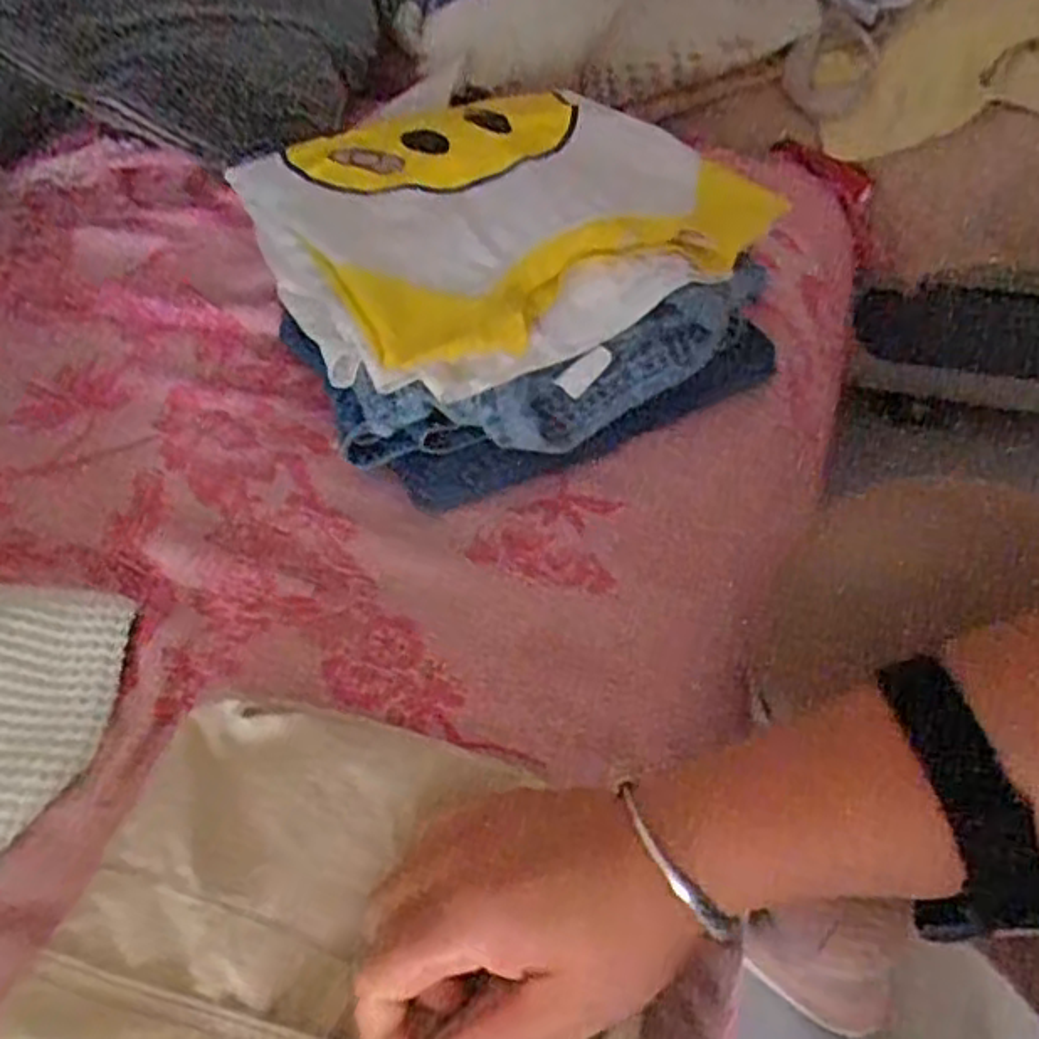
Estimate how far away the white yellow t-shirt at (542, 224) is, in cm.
57.3
